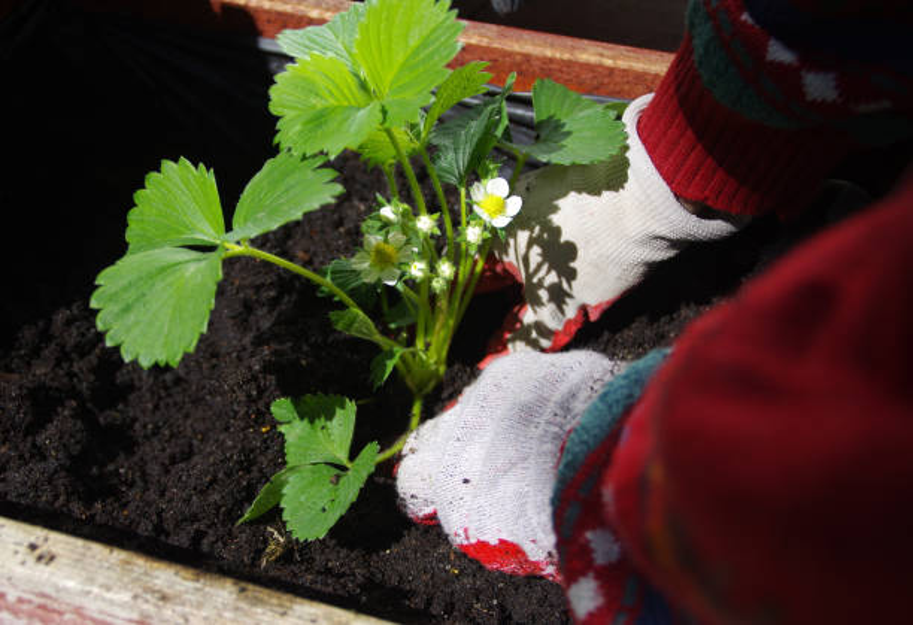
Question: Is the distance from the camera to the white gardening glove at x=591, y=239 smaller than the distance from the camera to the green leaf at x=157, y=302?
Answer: Nope.

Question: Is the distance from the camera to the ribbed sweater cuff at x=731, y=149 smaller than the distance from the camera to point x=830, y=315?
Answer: Nope.

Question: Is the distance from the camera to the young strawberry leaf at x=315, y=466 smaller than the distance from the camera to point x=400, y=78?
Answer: Nope.

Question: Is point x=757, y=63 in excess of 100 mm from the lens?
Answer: Yep.

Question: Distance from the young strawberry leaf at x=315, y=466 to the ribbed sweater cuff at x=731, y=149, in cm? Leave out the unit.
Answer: 25.6

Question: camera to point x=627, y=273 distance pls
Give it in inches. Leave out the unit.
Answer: 16.4

